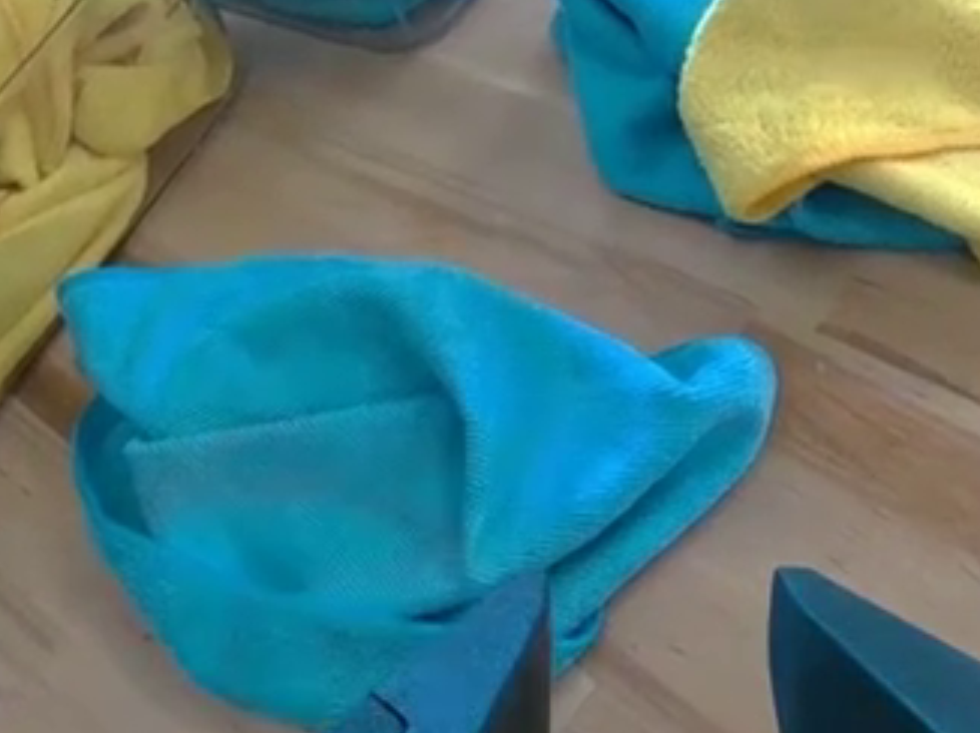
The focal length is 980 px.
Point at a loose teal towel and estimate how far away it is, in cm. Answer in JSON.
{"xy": [365, 473], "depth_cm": 31.1}
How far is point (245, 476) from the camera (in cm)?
31.9
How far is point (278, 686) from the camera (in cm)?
29.2
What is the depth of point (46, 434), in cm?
38.2
